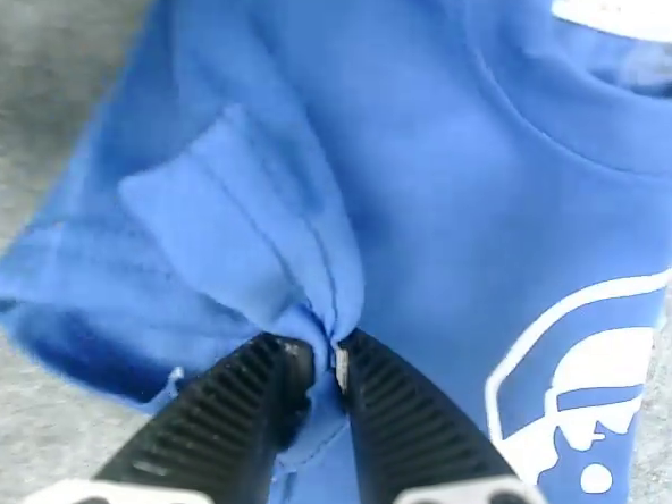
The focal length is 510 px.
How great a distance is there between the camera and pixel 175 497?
7.3cm

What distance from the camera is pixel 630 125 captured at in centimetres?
13.1

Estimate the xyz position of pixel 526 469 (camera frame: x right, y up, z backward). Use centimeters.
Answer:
(6.6, -7.5, -17.6)

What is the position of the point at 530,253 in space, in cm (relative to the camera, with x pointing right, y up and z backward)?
(5.7, 0.0, -14.7)

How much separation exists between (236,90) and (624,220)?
0.11 metres

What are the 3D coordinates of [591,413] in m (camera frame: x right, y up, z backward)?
(0.085, -0.054, -0.169)

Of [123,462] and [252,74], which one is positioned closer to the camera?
[123,462]

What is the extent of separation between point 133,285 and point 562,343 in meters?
0.12

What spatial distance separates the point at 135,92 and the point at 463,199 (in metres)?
0.09

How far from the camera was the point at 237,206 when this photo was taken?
0.12m

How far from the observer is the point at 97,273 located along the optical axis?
0.13 meters

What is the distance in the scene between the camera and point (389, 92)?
131mm

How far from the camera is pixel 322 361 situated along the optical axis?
122 millimetres

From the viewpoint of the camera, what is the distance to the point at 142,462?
0.08 meters

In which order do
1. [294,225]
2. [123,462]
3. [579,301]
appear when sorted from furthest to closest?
[579,301], [294,225], [123,462]

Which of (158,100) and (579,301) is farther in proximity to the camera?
(579,301)

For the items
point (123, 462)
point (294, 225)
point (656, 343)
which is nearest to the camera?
point (123, 462)

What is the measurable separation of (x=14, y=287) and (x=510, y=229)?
13.3cm

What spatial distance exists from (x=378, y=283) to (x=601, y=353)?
2.91 inches

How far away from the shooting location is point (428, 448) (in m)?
0.09

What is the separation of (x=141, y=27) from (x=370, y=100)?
59 millimetres

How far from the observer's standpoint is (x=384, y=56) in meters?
0.13

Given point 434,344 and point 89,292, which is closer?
point 89,292
